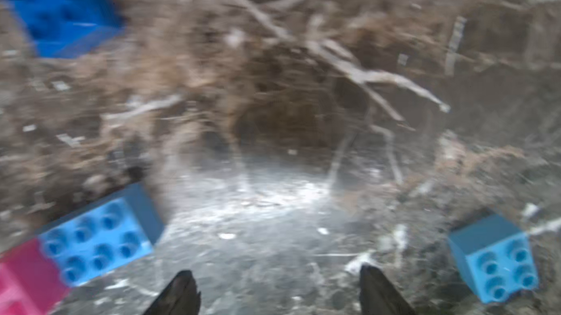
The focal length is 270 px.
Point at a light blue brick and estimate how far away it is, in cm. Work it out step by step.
Pixel: (114, 230)
Endpoints: (87, 206), (117, 267)
Size in pixels = √((117 - 87)² + (267 - 206)²) = 68 px
Real size ≈ 3.3 cm
Distance = focal length · real size / size in pixels = 270 · 3.3 / 68 = 13.1 cm
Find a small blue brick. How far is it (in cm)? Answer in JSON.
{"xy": [490, 245], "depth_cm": 14.5}
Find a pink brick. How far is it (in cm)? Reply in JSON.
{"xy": [11, 290], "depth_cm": 12.1}
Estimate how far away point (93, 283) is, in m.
0.167
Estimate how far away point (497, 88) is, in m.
0.145
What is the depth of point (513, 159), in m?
0.154
